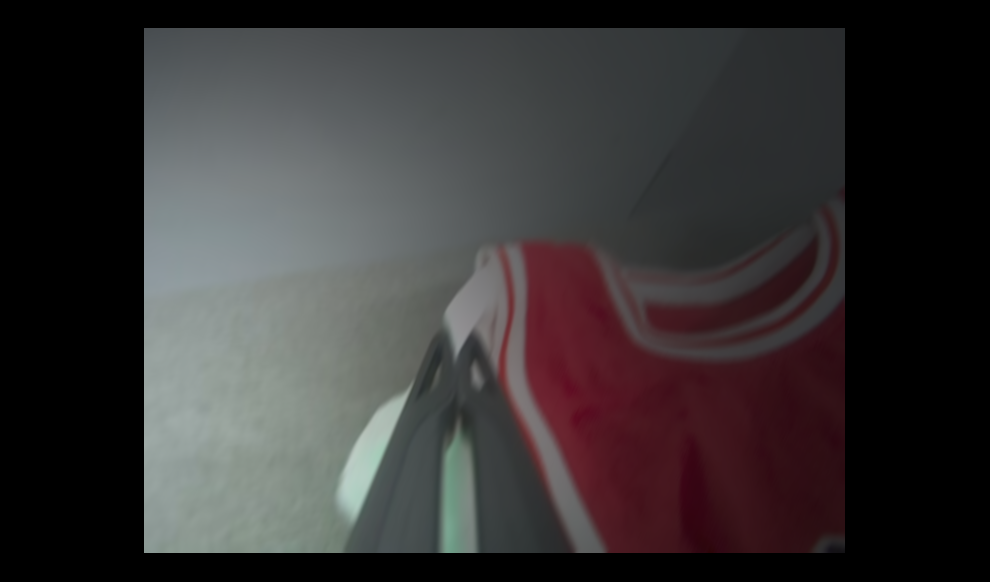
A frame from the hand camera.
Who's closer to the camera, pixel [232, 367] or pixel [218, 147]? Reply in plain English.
It's pixel [232, 367].
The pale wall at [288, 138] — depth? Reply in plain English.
Close to 27.0 cm.
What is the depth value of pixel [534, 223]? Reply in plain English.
Pixel [534, 223] sits about 45.8 cm away.
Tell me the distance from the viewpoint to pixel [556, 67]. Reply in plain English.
Close to 29.7 cm.
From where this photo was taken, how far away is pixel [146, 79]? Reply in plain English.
The camera is 20.4 cm from pixel [146, 79].
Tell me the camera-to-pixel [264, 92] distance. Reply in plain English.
About 23.8 cm.
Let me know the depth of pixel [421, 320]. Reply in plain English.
Its depth is about 22.2 cm.
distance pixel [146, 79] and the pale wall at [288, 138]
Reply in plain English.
Around 9.2 cm.
